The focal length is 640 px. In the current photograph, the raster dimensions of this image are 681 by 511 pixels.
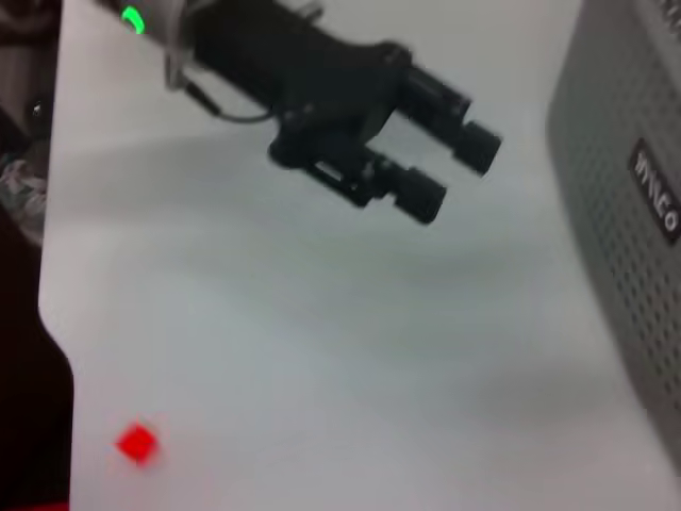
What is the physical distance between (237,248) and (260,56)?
15.9 centimetres

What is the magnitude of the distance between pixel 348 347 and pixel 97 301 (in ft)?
0.53

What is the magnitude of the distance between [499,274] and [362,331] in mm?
98

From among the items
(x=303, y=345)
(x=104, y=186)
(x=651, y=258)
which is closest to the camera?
(x=651, y=258)

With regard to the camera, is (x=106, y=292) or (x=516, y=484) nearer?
(x=516, y=484)

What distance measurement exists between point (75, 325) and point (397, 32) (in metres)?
0.34

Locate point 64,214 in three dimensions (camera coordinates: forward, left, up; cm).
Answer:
(44.5, 19.4, 3.0)

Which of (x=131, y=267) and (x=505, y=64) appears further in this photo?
(x=505, y=64)

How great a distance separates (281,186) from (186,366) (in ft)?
0.47

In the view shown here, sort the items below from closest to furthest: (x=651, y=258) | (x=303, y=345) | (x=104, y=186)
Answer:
(x=651, y=258) → (x=303, y=345) → (x=104, y=186)

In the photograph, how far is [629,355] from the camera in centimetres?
37.6

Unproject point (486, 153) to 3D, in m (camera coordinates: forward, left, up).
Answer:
(0.317, -0.069, 0.052)

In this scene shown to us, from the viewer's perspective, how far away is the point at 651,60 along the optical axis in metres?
0.31

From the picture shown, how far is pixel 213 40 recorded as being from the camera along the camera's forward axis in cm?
30.7

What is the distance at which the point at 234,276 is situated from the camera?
1.372 ft

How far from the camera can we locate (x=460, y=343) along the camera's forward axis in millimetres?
392

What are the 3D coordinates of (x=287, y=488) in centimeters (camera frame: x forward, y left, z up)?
(34.7, 3.2, -12.3)

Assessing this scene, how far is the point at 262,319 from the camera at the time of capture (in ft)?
1.32

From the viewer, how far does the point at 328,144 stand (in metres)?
0.29

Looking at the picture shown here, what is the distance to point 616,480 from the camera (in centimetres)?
35.0

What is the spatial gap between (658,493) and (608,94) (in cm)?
21.6

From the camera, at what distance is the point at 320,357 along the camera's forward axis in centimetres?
38.8

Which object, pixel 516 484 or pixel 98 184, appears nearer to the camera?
pixel 516 484
